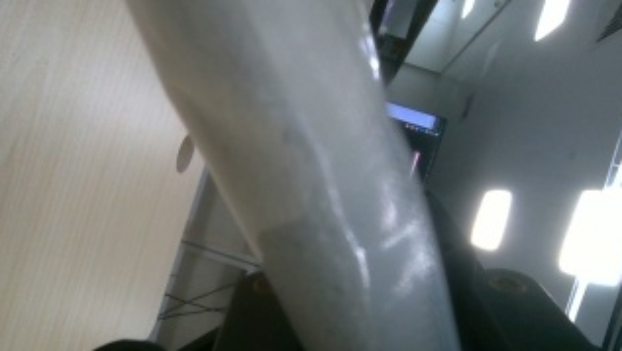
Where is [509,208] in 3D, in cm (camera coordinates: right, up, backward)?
(146.3, -24.6, -309.1)

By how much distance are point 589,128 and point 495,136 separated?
0.831 m

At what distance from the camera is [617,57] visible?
255.2cm

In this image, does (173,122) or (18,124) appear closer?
(18,124)

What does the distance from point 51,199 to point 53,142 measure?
0.040 meters

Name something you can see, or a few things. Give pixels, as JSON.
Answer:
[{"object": "bag", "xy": [301, 177]}]

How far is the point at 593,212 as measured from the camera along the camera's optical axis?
2456 mm

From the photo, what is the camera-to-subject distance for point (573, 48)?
113.05 inches

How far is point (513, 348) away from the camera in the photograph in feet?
0.194

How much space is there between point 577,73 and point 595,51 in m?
0.160

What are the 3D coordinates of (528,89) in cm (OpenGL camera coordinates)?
(164.6, 65.2, -318.1)

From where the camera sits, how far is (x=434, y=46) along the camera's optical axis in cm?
397.7

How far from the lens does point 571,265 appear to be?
98.64 inches

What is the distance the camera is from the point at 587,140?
8.531ft

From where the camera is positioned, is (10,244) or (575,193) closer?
(10,244)

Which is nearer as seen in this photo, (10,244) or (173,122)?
(10,244)

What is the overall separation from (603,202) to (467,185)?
121.5cm

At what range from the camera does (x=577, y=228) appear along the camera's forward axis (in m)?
2.522
